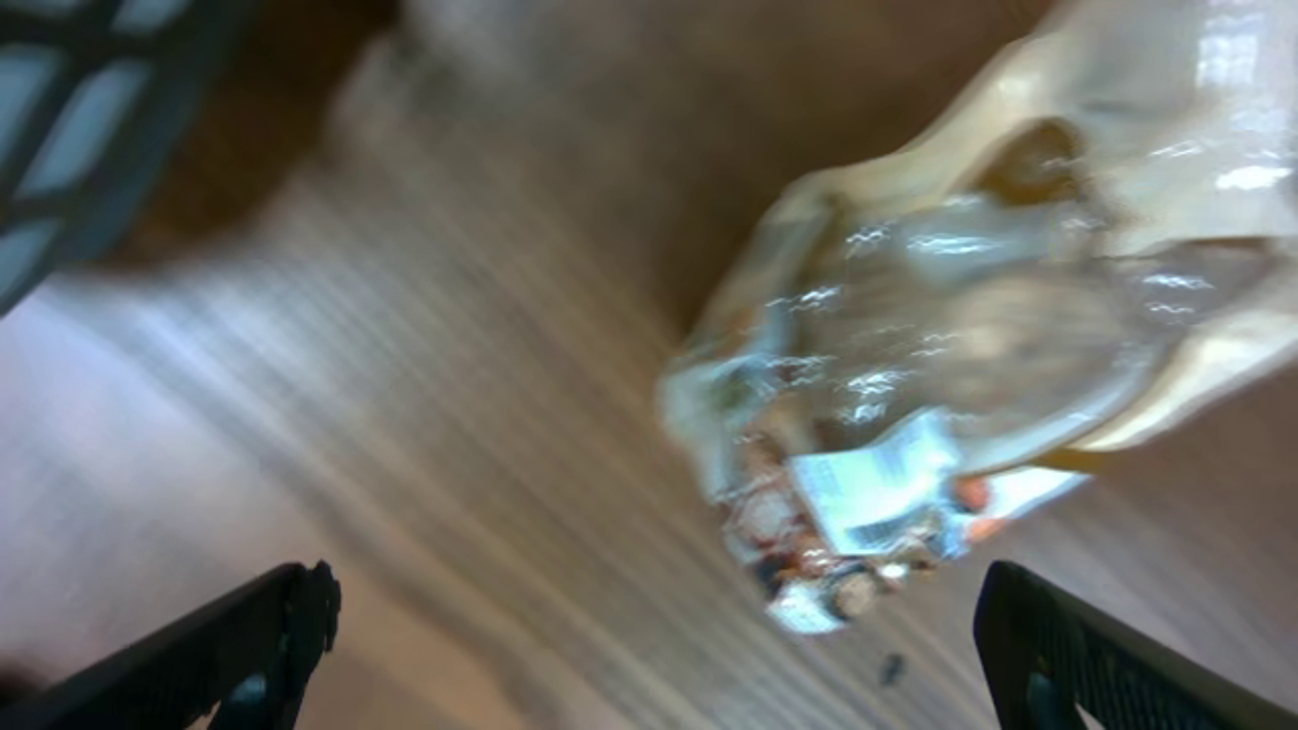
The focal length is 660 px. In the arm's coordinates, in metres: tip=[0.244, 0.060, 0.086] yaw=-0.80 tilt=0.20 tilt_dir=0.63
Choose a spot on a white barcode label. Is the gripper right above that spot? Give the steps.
White barcode label: pixel (873, 485)
Where the gripper would land: (639, 391)
Gap right in the image ≈ 0.063 m
Gap up in the image ≈ -0.019 m
Image right, in the arm's axes = (cos(yaw), sin(yaw)) = (cos(-0.80), sin(-0.80)) = (0.697, -0.717)
Image up, in the arm's axes = (-sin(yaw), cos(yaw)) = (0.717, 0.697)
Move = gap right × image right + gap up × image up = 0.063 × (0.697, -0.717) + (-0.019) × (0.717, 0.697) = (0.030, -0.058) m
New position = tip + move = (0.244, 0.060) + (0.030, -0.058) = (0.274, 0.002) m
Distance to move = √(0.030² + (-0.058)²) = 0.065 m
Lined up (within 0.02 m)? 0.065 ≥ 0.02, so no
